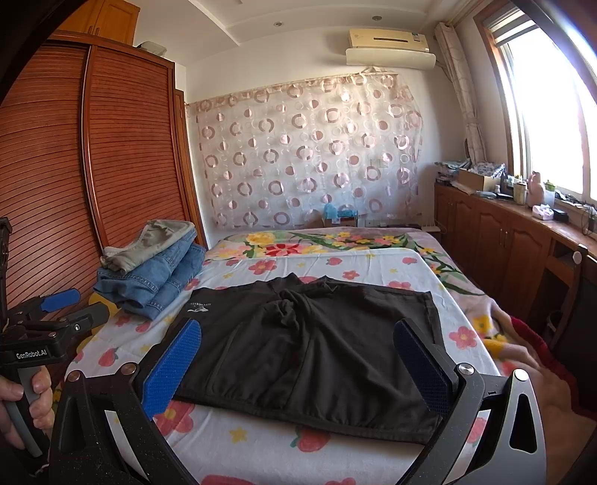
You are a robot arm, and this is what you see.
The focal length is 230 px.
I'd like to know which is nearer the camera: the spot at pixel (216, 431) or the spot at pixel (368, 177).
=> The spot at pixel (216, 431).
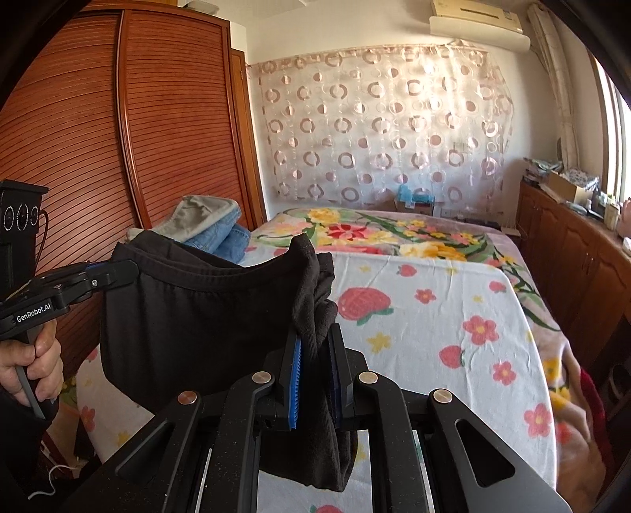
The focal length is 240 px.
I'd like to know which is nearer the camera: the spot at pixel (357, 56) or the spot at pixel (496, 369).
=> The spot at pixel (496, 369).
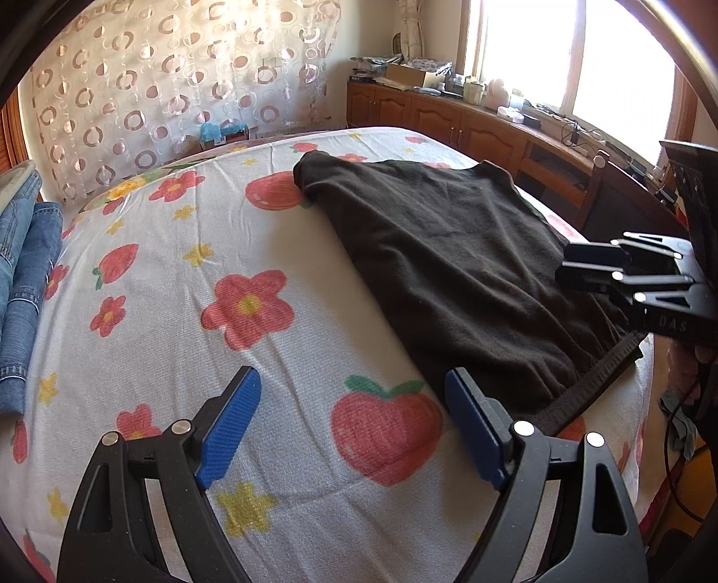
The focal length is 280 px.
I'd like to know which is nearer the camera: the spot at pixel (457, 95) or the spot at pixel (453, 259).
=> The spot at pixel (453, 259).
